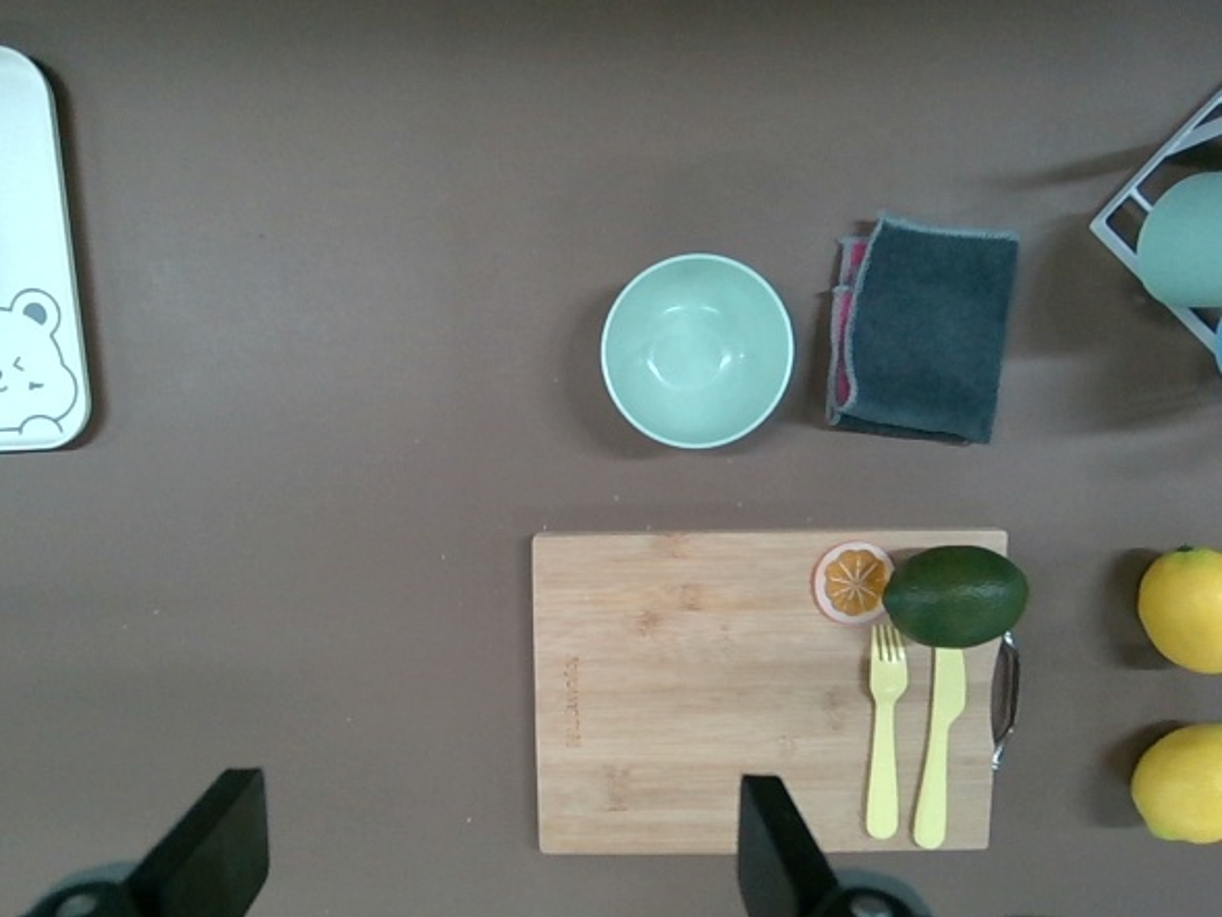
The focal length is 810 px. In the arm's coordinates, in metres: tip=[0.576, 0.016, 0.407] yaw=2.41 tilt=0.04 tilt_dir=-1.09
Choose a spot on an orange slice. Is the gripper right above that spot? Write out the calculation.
Orange slice: at (851, 575)
Going straight down, the gripper lands at: (563, 525)
Gap right in the picture ≈ 0.199 m
Gap up in the picture ≈ -0.033 m
Picture right, in the arm's axes = (cos(yaw), sin(yaw)) = (cos(2.41), sin(2.41)) = (-0.744, 0.668)
Picture up, in the arm's axes = (-sin(yaw), cos(yaw)) = (-0.668, -0.744)
Move = gap right × picture right + gap up × picture up = 0.199 × (-0.744, 0.668) + (-0.033) × (-0.668, -0.744) = (-0.126, 0.157) m
Goal = tip + move = (0.576, 0.016) + (-0.126, 0.157) = (0.450, 0.173) m
Length of the move = √((-0.126)² + 0.157²) = 0.201 m
Lined up (within 0.02 m)? 0.201 ≥ 0.02, so no
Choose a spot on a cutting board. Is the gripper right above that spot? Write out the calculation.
Cutting board: at (693, 673)
Going straight down, the gripper lands at: (563, 525)
Gap right in the picture ≈ 0.091 m
Gap up in the picture ≈ -0.105 m
Picture right, in the arm's axes = (cos(yaw), sin(yaw)) = (cos(2.41), sin(2.41)) = (-0.744, 0.668)
Picture up, in the arm's axes = (-sin(yaw), cos(yaw)) = (-0.668, -0.744)
Move = gap right × picture right + gap up × picture up = 0.091 × (-0.744, 0.668) + (-0.105) × (-0.668, -0.744) = (0.002, 0.139) m
Goal = tip + move = (0.576, 0.016) + (0.002, 0.139) = (0.578, 0.155) m
Length of the move = √(0.002² + 0.139²) = 0.139 m
Lined up (within 0.02 m)? 0.139 ≥ 0.02, so no
